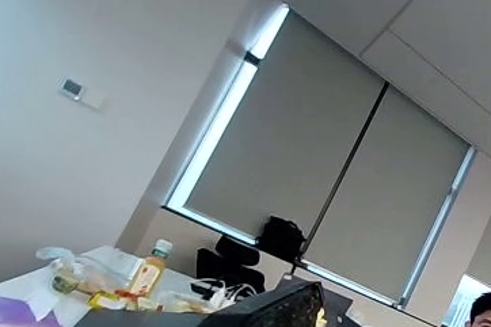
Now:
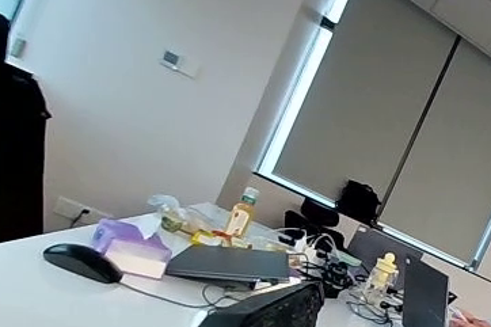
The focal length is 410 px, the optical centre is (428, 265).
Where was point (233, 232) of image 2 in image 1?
[140, 290]
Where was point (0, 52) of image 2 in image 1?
out of view
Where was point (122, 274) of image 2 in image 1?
out of view
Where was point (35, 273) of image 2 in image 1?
out of view
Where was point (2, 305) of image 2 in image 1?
out of view
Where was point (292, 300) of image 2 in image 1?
on the gripper
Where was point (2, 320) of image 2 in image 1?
out of view
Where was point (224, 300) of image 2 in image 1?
out of view
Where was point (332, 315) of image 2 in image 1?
out of view
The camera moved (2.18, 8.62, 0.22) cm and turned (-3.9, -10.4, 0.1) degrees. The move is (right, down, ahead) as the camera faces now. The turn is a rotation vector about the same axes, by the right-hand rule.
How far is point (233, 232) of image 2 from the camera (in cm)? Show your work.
Same point in image 1: (140, 290)
Lens distortion: small
With the camera's turn undone = (140, 290) rotated by (3.9, 10.4, -0.1) degrees = (240, 261)
Parallax in y = 261 - 232 = 29 px
Pixels from centre = 261 - 265 = -4 px
Depth = (focal length * move down - pixels from centre * move ahead) / parallax = (410 * 8.62 - (-4) * 0.22) / 29 = (3534.2 - (-0.88)) / 29 = 3535.08 / 29 = 121.9 cm
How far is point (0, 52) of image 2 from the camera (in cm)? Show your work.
Same point in image 1: out of view, so can't triangulate
Depth by eye ~ 101.1 cm
